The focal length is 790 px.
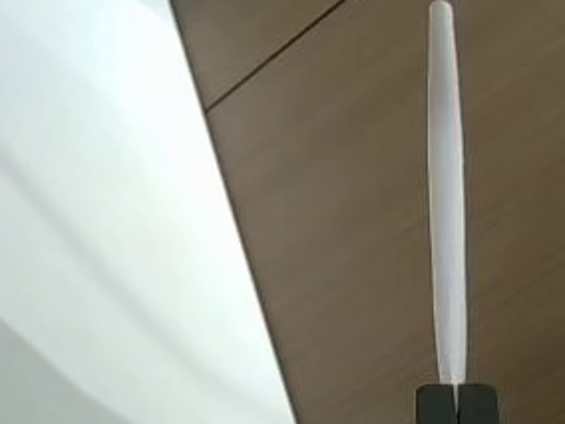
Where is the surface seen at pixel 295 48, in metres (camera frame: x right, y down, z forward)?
(0.014, -0.150, 0.751)

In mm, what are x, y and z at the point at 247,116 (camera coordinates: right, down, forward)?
(-30, -88, 755)

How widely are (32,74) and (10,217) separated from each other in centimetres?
13.7

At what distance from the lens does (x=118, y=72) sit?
64.8cm

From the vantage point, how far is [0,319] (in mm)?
395

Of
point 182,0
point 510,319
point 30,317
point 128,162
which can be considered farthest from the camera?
point 182,0

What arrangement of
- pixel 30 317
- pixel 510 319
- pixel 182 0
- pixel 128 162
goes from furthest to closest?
1. pixel 182 0
2. pixel 128 162
3. pixel 510 319
4. pixel 30 317

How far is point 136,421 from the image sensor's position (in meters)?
0.42

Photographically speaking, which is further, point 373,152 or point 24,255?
point 373,152

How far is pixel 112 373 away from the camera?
43.0 centimetres

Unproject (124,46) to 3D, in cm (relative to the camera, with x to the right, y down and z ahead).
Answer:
(-12.7, -13.4, 68.7)

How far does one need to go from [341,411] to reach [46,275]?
0.22 meters

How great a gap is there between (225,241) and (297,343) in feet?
0.32

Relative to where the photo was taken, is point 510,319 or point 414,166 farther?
point 414,166

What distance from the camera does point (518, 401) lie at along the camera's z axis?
1.512 feet

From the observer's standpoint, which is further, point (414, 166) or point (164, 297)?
point (414, 166)

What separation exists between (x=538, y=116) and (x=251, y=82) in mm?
314

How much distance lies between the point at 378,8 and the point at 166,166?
0.24m

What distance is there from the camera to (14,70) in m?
0.53

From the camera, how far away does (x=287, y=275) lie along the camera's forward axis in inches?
25.01

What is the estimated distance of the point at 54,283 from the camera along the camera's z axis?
1.442 ft

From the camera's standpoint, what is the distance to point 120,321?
1.519 feet

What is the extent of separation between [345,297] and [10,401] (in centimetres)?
27.8
